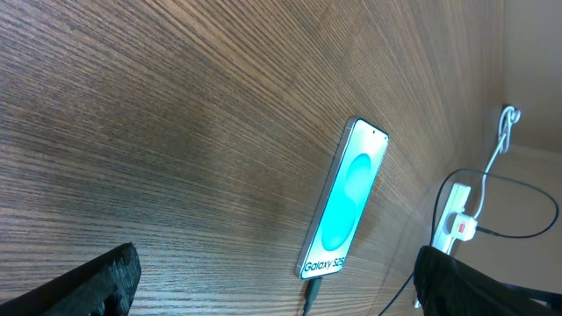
What's the horizontal offset of the phone seen at [363, 143] from the tool tip in this view?
A. left by 2.8 inches
B. right by 2.8 inches
-> B
In the direction the gripper is pointing, how far off is the phone seen at [363, 143]?
A. 3.7 inches
B. 6.2 inches
C. 2.2 inches
D. 1.4 inches
-> B
